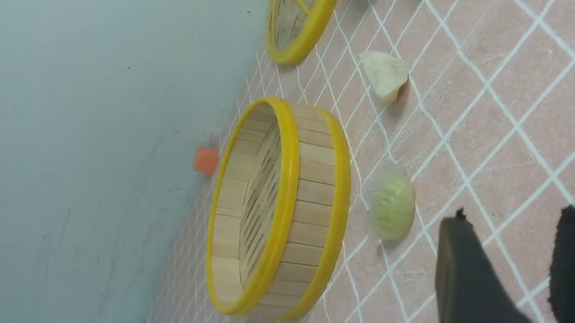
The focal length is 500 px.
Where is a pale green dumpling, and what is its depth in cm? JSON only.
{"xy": [391, 202], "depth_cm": 35.6}
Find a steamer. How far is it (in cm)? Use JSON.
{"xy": [312, 202], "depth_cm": 43.0}
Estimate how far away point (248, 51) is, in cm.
83.1
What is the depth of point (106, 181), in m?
0.934
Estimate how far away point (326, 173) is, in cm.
44.2
